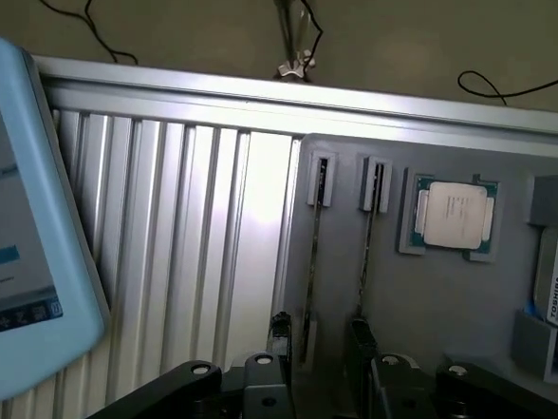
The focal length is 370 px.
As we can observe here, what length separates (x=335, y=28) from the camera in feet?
3.61

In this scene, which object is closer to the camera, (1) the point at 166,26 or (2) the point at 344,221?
(2) the point at 344,221

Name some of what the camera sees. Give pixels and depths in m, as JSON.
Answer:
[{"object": "silver processor chip", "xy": [456, 215], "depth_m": 0.239}, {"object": "light-blue tablet", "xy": [22, 222], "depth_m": 0.238}]

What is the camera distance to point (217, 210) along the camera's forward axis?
0.27 meters

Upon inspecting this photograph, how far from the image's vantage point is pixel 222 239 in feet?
0.89

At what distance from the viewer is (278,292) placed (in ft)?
0.88

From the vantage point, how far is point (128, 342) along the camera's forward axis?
0.28 m

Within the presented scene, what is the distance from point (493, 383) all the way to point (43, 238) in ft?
0.82

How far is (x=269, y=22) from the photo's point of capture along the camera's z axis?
1.10m

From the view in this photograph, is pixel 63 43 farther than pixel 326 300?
Yes

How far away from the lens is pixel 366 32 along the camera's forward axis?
109.6 cm

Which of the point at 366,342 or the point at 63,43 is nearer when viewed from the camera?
the point at 366,342

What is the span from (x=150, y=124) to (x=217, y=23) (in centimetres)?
97.6

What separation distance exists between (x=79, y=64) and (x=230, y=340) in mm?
226

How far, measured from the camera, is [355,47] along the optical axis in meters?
1.10

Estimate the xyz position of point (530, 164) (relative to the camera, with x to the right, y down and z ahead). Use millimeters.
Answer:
(171, -30, 249)

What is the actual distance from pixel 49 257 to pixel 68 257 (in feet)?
0.04

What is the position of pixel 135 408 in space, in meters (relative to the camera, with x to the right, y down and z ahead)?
(-0.031, 0.043, 0.080)
